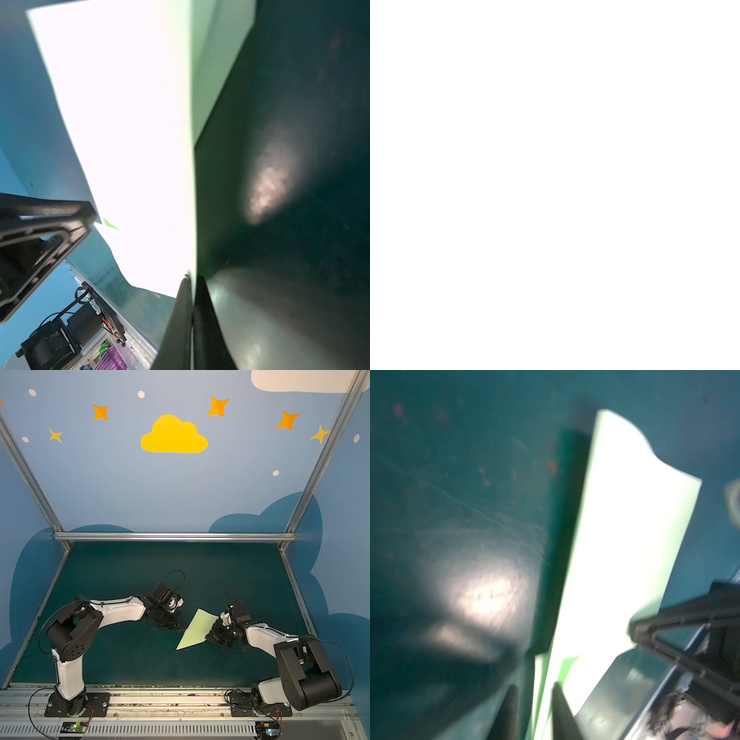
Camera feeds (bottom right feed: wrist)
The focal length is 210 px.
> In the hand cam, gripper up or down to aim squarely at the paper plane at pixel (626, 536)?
Head up to aim at the paper plane at pixel (626, 536).
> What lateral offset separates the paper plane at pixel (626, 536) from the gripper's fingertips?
For the paper plane at pixel (626, 536): 2.1 inches right.
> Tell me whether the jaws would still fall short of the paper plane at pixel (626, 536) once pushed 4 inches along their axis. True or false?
false
